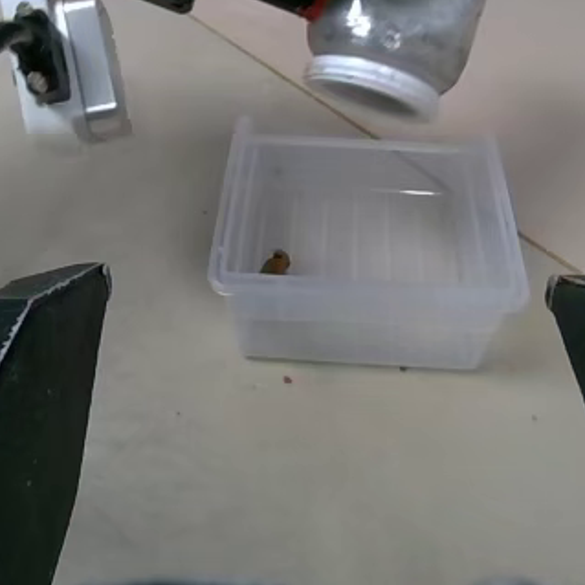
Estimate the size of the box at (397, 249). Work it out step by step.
Actual size ~ 11.1 cm
Endpoints: (215, 235), (521, 260)
Size in pixels = sqrt((521 - 215)**2 + (260 - 235)**2) = 307 px
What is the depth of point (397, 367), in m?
0.260
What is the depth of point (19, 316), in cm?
7.3
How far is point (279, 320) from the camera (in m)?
0.248
